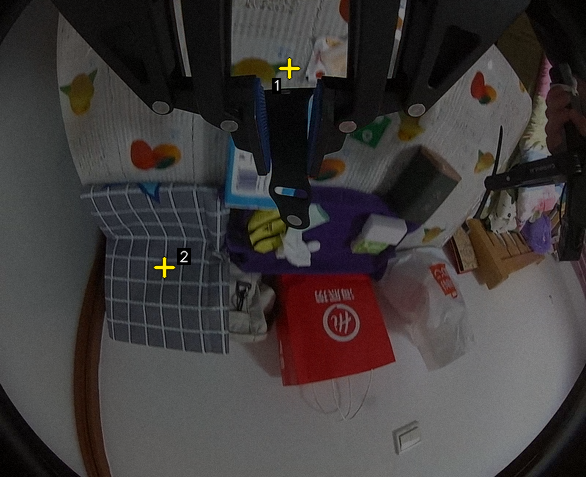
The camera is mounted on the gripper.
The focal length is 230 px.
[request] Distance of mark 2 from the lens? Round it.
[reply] 37 cm.
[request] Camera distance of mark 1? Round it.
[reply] 22 cm.
